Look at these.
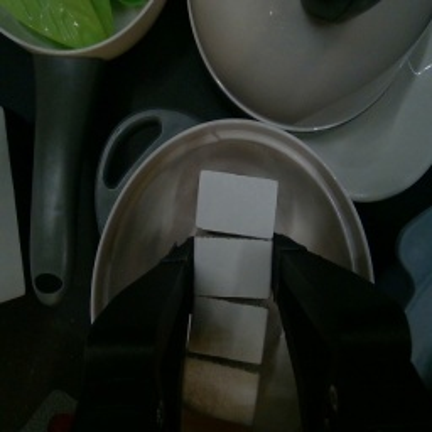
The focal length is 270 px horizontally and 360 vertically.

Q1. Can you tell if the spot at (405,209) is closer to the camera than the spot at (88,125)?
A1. no

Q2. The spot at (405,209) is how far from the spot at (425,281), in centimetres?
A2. 5.5 cm

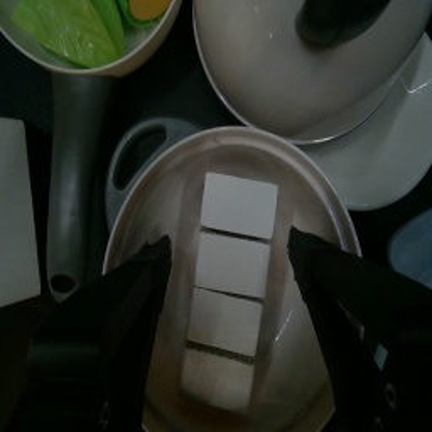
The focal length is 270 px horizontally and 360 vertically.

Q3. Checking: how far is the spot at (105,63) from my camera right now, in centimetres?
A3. 14.5 cm

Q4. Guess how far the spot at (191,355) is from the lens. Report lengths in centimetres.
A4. 14.1 cm

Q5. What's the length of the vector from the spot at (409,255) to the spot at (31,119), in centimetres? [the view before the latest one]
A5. 21.3 cm

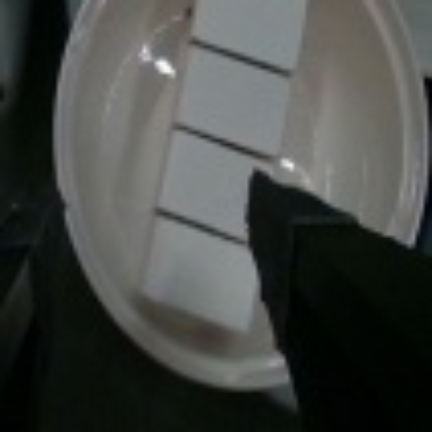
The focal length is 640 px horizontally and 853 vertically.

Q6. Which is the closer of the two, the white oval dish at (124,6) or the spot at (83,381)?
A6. the white oval dish at (124,6)

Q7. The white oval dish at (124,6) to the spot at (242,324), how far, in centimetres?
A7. 9.1 cm

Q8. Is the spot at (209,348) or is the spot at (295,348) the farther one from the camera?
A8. the spot at (209,348)

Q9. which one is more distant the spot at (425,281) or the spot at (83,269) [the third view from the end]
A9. the spot at (83,269)

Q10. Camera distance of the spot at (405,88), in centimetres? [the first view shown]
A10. 15.8 cm

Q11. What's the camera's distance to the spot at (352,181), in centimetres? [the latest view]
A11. 24.3 cm

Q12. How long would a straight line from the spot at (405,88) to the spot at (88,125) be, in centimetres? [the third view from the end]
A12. 18.3 cm

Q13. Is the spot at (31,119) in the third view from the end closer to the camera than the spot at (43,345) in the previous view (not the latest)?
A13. no

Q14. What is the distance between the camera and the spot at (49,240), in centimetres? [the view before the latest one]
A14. 13.7 cm

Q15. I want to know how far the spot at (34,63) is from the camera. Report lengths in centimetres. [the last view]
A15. 25.1 cm

